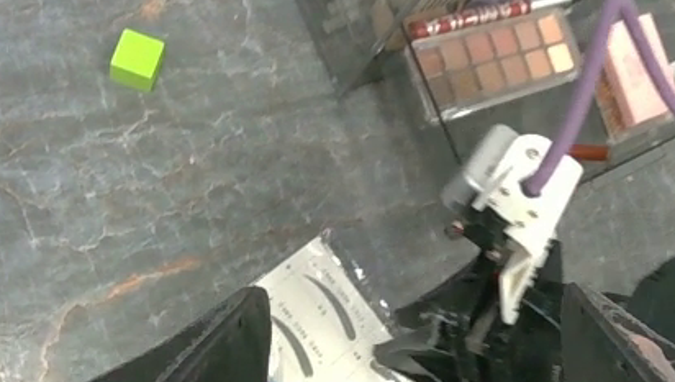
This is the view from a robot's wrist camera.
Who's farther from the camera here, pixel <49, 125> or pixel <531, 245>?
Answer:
pixel <49, 125>
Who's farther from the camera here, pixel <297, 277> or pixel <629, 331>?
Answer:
pixel <297, 277>
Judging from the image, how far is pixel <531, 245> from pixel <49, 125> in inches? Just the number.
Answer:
11.7
